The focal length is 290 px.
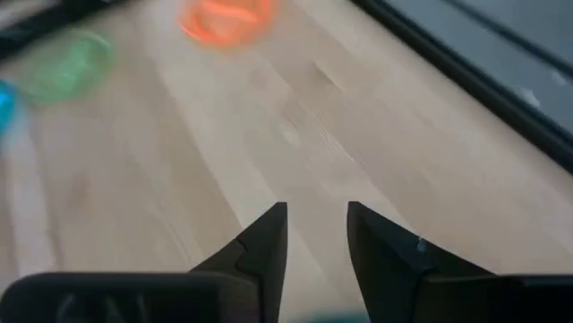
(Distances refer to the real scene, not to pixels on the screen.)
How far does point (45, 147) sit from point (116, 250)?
0.666 feet

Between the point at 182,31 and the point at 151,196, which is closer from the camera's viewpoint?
the point at 151,196

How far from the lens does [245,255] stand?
6.6cm

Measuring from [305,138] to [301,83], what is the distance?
0.271ft

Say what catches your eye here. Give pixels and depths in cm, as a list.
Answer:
- orange plate [225,19]: 45.7 cm

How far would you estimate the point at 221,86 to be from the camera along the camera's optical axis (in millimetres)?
395

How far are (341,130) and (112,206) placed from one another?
28.1cm

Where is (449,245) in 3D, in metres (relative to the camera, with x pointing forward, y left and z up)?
(0.267, -0.149, -0.075)

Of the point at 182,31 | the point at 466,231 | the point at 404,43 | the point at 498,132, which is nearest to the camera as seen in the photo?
the point at 466,231

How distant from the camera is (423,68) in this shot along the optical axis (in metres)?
0.358

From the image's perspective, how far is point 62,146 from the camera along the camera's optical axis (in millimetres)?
389

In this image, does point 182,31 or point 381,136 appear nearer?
point 381,136

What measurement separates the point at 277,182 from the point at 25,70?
1.567 ft

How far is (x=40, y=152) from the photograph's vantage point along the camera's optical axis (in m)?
0.391

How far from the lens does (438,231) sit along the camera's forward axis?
0.274 meters

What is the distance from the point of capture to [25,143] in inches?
15.83

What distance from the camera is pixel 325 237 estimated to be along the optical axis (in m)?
0.287

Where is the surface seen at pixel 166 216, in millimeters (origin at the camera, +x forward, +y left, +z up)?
(322, 135, -59)
